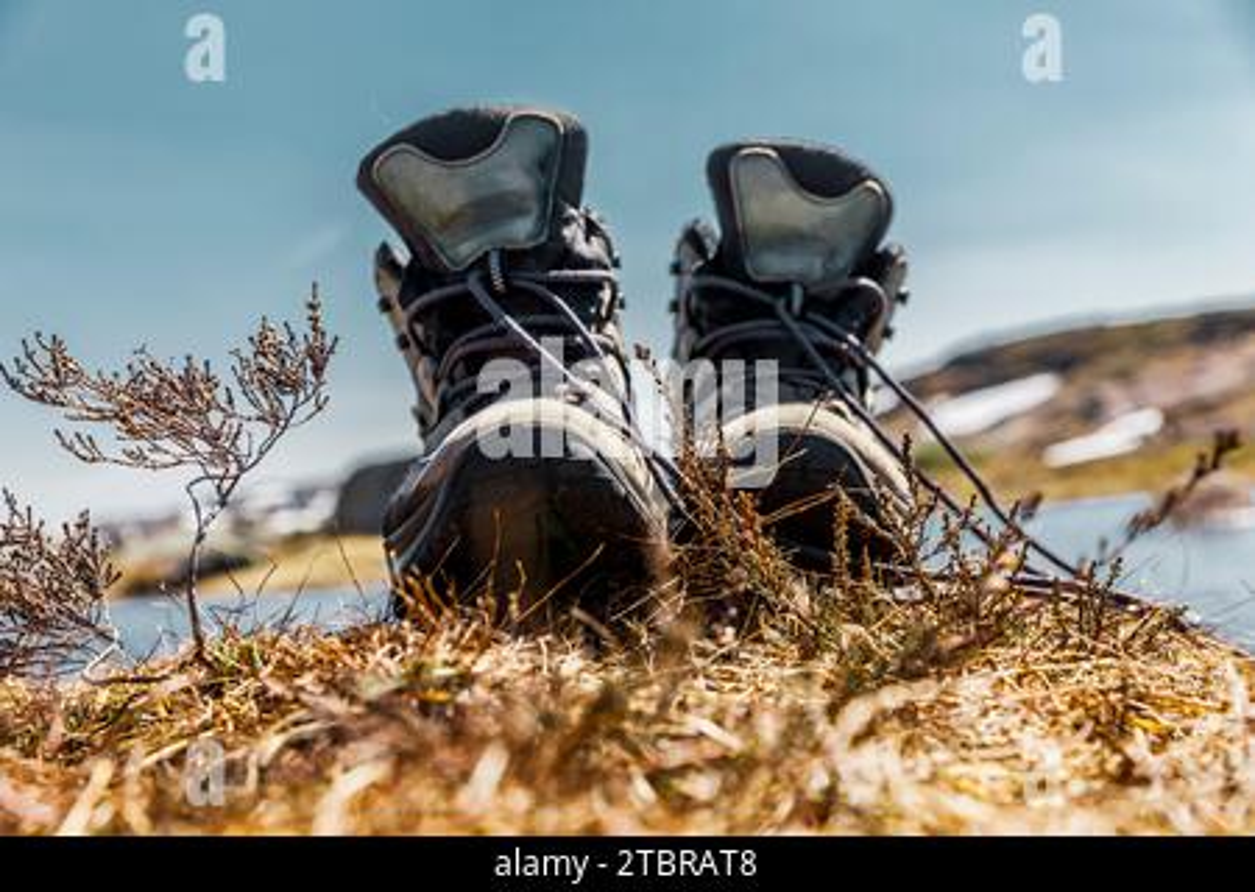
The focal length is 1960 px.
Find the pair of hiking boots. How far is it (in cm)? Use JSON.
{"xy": [567, 363], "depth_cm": 83.6}
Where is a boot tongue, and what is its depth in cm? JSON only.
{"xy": [478, 182], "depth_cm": 82.6}
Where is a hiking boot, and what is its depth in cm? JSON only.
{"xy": [511, 372], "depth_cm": 81.4}
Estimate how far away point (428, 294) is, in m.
0.862
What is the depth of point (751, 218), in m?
0.891
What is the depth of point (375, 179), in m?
0.834
